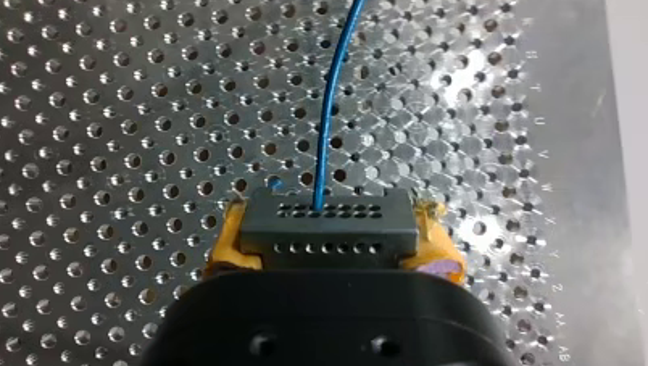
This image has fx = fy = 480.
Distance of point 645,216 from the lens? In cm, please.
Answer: about 30.5 cm
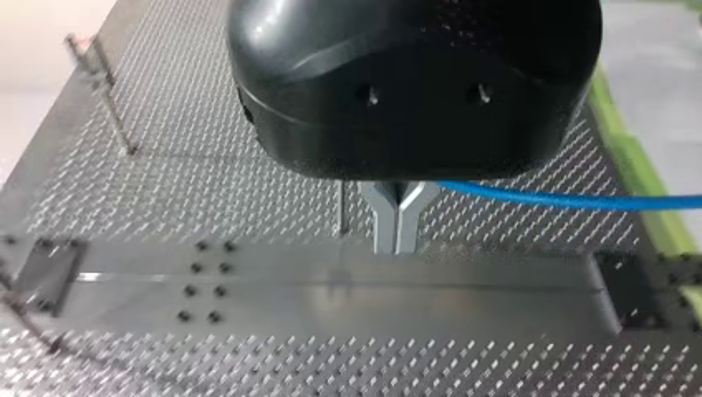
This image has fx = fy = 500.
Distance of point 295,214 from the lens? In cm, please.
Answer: about 60.9 cm
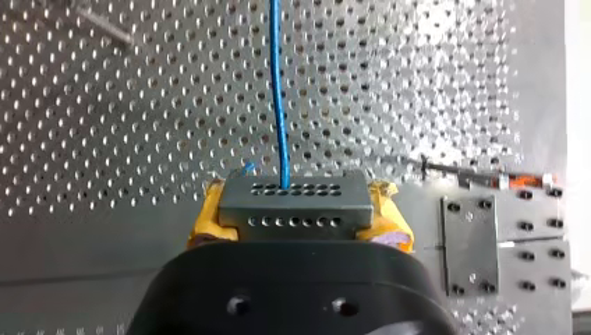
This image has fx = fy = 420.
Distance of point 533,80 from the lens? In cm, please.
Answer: about 40.1 cm
